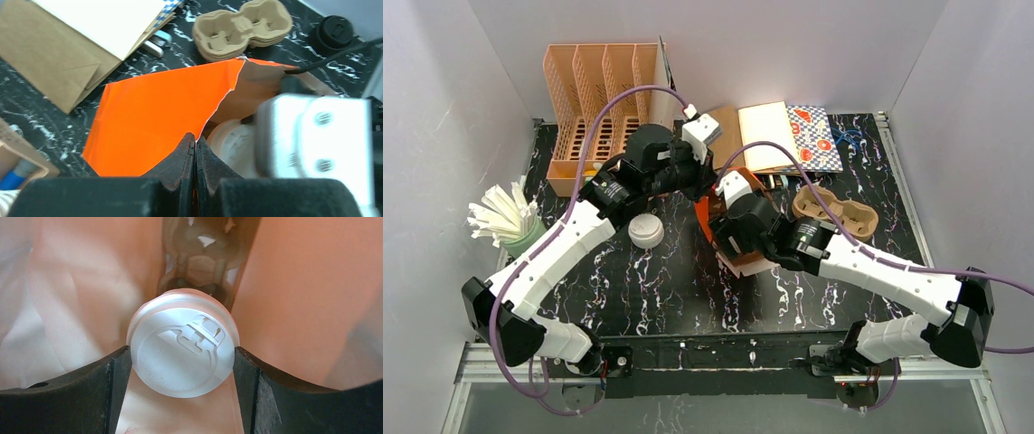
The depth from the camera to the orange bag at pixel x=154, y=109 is 19.0 cm.
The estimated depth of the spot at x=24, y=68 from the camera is 43.9 cm.
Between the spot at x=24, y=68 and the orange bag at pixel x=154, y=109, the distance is 39.3 cm.
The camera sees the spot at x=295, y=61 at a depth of 52.8 cm.
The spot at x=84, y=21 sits 46.5 cm from the camera.
